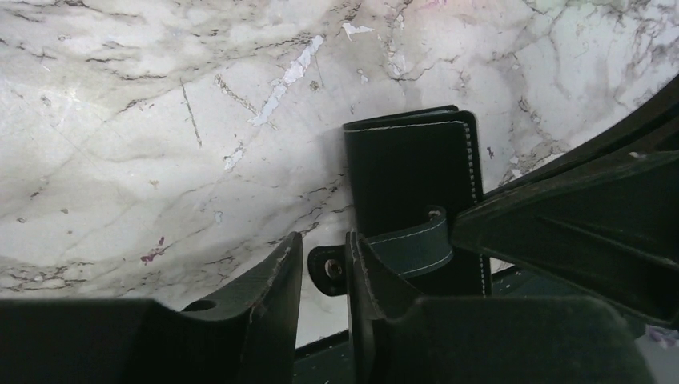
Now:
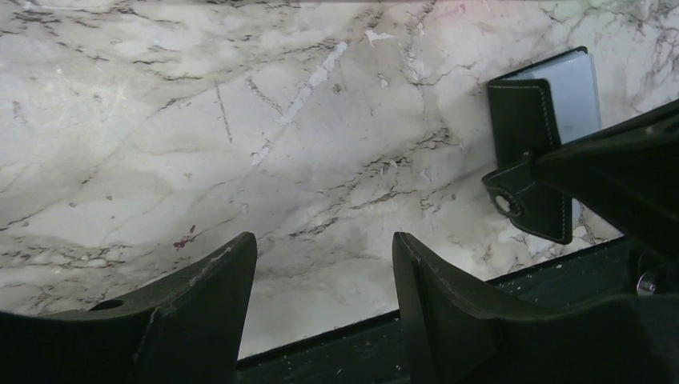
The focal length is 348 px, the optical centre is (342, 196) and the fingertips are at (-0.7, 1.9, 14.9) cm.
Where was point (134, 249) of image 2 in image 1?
[95, 266]
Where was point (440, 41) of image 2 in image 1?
[421, 34]
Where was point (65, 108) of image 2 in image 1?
[7, 112]
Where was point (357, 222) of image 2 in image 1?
[340, 226]
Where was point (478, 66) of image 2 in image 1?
[461, 60]
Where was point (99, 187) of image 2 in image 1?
[52, 200]
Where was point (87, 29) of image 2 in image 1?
[29, 23]
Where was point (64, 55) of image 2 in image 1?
[3, 53]
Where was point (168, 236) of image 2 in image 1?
[134, 250]
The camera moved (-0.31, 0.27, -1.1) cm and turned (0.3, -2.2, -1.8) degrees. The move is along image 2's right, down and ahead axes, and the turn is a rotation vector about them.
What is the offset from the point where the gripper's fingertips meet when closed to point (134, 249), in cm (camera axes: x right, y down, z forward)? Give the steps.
Match in image 1: (95, 266)
Lens distortion: small
Corrected for the turn = (95, 266) rotated by (-0.3, 2.2, 1.8) degrees = (112, 259)
Disparity in x = 112 - 134 = -22 px
Pixels from centre = 112 - 342 = -230 px
Depth = (focal length * move right - pixels from centre * move ahead) / disparity = (348 * (-0.31) - (-230) * (-1.1)) / (-22) = (-107.88 - 253) / (-22) = -360.88 / (-22) = 16.4 cm
Right of the camera = (x - centre x) * depth / focal length = (134 - 342) * 16.4 / 348 = -9.8 cm
Down from the camera = (y - centre y) * depth / focal length = (249 - 196) * 16.4 / 348 = 2.5 cm
Offset = (right, down, depth) - fingertips = (-9.8, 2.5, 16.4) - (-0.7, 1.9, 14.9) = (-9.1, 0.6, 1.5) cm
Between the fingers? no
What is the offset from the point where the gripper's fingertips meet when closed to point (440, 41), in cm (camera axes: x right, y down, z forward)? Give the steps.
Match in image 1: (421, 34)
Lens distortion: small
Corrected for the turn = (421, 34) rotated by (-0.3, 2.2, 1.8) degrees = (440, 37)
Disparity in y = 37 - 41 = -4 px, too small to triangulate
Depth by eye ≈ 22.1 cm
Right of the camera = (x - centre x) * depth / focal length = (440 - 342) * 22.1 / 348 = 6.2 cm
Down from the camera = (y - centre y) * depth / focal length = (41 - 196) * 22.1 / 348 = -9.8 cm
Offset = (right, down, depth) - fingertips = (6.2, -9.8, 22.1) - (-0.7, 1.9, 14.9) = (6.9, -11.7, 7.2) cm
Between the fingers? no
